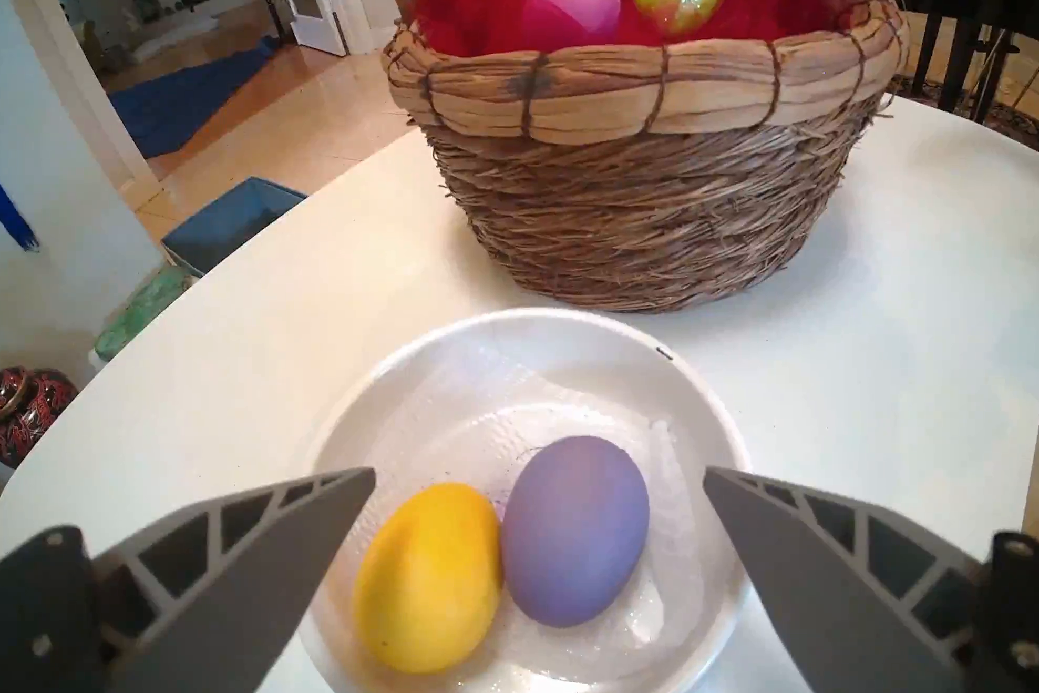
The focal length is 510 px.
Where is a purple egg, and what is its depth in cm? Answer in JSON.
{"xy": [576, 542], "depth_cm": 13.1}
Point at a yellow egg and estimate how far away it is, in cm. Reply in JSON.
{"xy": [426, 578], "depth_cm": 13.1}
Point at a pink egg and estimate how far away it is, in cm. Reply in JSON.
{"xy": [567, 1], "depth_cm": 18.9}
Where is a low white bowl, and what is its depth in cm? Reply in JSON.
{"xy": [523, 319], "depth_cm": 18.7}
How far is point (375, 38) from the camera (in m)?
3.002
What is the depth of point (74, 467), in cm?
23.4
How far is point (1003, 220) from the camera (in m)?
0.266
